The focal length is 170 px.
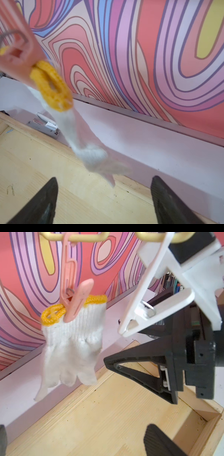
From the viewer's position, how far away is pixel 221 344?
17.6 cm

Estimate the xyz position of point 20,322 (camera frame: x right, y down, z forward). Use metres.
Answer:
(-0.231, -0.050, 0.383)

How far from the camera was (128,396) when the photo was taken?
415 millimetres

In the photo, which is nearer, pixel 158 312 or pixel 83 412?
pixel 158 312

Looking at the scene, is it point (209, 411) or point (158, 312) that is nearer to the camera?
point (158, 312)

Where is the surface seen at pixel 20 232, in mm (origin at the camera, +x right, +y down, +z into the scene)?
(-172, -197, 283)

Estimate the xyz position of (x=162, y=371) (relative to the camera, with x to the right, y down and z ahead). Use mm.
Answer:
(50, 27, 195)

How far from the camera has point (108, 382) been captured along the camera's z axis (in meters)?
0.43

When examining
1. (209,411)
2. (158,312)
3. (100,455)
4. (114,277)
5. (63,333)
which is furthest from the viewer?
(114,277)

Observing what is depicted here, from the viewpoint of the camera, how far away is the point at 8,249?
27.8 cm

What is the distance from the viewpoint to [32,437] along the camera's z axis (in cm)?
28.1

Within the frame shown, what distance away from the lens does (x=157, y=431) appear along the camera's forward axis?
0.308 feet

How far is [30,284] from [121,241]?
12.61 inches

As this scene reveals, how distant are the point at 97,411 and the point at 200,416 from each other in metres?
0.23

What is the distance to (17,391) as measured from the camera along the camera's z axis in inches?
14.44

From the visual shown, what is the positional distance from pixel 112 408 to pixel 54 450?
0.476 feet

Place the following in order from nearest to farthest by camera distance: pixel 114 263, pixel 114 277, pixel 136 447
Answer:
pixel 136 447 → pixel 114 263 → pixel 114 277

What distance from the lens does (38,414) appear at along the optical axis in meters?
0.35

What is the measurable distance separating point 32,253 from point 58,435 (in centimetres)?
35.8

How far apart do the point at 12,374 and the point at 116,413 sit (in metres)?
0.27

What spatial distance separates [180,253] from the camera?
0.15m

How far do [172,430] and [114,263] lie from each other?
46.5 cm

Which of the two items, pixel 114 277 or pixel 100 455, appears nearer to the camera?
pixel 100 455
